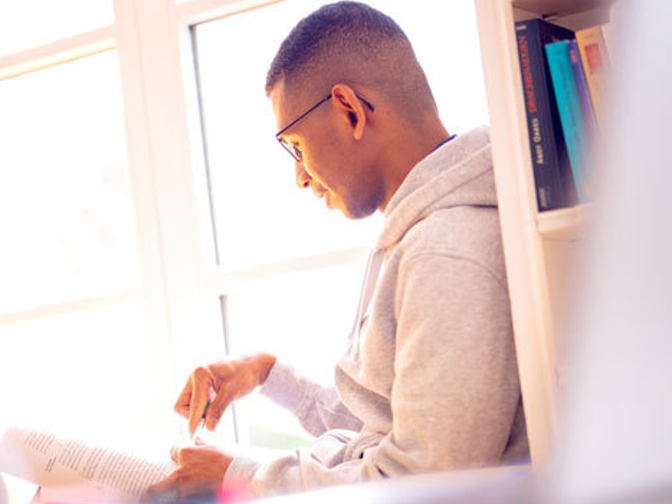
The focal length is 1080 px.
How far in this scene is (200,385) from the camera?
1695mm

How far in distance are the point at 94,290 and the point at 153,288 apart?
0.18 metres

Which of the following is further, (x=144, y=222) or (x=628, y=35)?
(x=144, y=222)

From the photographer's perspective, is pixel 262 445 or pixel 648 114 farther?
pixel 262 445

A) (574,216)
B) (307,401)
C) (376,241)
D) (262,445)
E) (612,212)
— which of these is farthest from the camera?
(262,445)

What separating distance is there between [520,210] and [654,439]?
2.68 feet

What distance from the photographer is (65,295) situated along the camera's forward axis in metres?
2.34

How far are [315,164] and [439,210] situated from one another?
1.37ft

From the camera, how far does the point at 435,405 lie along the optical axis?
3.89 feet

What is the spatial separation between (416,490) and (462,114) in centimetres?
165

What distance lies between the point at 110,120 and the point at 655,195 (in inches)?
80.6

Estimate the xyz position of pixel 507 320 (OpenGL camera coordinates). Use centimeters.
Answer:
(20, -8, -127)

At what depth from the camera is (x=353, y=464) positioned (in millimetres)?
1318

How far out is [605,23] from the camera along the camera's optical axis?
1436mm

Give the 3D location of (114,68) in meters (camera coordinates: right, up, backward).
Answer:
(-0.48, 0.40, -2.34)

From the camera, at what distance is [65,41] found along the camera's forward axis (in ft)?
7.61

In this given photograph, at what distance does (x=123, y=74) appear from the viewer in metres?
2.24

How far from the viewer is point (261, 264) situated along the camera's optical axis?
210 centimetres

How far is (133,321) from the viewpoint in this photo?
2277 mm

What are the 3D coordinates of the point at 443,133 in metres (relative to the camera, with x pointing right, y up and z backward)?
(0.17, 0.18, -1.69)

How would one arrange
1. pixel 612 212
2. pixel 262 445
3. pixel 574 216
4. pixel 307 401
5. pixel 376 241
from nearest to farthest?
pixel 612 212 → pixel 574 216 → pixel 376 241 → pixel 307 401 → pixel 262 445

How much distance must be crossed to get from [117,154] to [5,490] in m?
1.93
